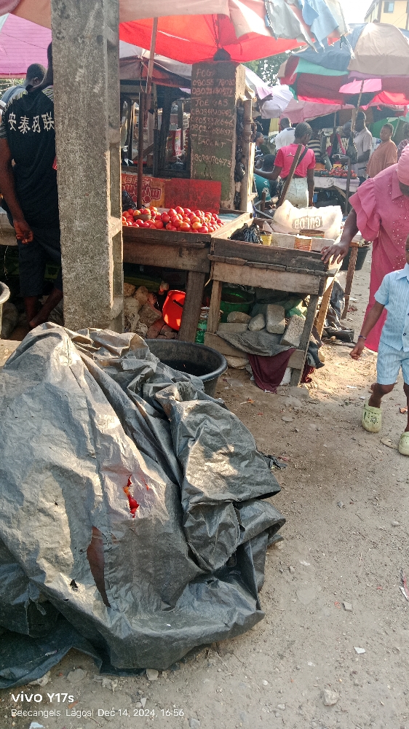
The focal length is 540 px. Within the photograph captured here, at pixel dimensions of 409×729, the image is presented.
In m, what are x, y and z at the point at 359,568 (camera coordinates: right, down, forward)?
(0.85, 1.12, 2.94)

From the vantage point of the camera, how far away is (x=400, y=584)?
2.86 metres

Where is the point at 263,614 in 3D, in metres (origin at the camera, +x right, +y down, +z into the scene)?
(0.27, 1.13, 2.45)

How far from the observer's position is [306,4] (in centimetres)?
486

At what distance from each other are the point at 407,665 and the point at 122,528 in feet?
4.65

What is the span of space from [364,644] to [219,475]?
101 cm

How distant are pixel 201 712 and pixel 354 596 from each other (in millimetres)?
1027

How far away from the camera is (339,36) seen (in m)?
5.36

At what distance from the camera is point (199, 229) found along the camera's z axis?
5.10 m

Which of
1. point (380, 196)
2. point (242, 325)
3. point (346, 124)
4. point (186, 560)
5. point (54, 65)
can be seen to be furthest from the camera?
point (346, 124)

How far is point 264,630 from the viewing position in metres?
2.50

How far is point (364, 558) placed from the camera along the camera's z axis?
302 cm

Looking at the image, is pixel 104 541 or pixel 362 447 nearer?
pixel 104 541

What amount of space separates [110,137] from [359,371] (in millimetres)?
3475

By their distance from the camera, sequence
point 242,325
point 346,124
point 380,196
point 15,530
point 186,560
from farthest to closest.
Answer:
point 346,124
point 242,325
point 380,196
point 186,560
point 15,530

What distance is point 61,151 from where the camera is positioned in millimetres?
3785

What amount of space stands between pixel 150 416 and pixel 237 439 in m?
0.57

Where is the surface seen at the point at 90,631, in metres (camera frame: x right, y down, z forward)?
(-0.45, 1.05, 2.12)

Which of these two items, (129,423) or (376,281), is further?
(376,281)

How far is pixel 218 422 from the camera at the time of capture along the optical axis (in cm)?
290

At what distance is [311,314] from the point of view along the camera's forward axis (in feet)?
15.7

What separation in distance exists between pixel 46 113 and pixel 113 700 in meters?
4.09

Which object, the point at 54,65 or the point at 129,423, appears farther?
the point at 54,65
